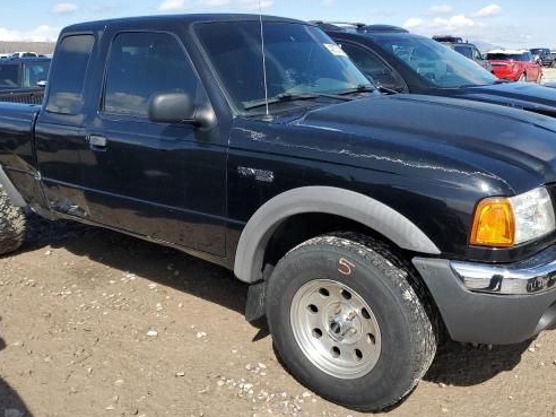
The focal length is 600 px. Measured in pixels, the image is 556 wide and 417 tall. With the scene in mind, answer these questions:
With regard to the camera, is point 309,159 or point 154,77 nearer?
point 309,159

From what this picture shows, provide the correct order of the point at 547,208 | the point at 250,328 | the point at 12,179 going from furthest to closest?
the point at 12,179 > the point at 250,328 > the point at 547,208

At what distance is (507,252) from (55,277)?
11.8 feet

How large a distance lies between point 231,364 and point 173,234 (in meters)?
0.85

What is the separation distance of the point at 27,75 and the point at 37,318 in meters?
8.10

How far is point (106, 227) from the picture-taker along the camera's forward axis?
4.12m

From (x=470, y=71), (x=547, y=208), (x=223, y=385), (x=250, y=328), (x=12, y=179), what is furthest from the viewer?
(x=470, y=71)

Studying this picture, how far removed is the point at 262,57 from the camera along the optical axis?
355cm

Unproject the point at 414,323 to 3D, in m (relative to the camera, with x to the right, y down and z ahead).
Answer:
(0.61, 0.52, 2.71)

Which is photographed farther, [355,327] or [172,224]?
[172,224]

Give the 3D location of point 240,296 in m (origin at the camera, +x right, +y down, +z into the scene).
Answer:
(-0.28, 0.65, 4.41)

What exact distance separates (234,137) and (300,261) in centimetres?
76

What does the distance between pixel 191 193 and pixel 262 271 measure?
0.61 metres

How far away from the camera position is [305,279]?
2996mm

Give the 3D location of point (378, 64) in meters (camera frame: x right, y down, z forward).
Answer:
(1.11, -1.59, 6.63)

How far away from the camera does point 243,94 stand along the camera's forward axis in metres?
3.36

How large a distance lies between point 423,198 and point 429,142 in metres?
0.33

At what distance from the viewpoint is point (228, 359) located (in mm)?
3550

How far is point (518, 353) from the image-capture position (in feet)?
11.8

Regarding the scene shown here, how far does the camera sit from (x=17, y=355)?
362cm

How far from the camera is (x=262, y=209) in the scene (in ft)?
10.1

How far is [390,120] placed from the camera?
3098 mm
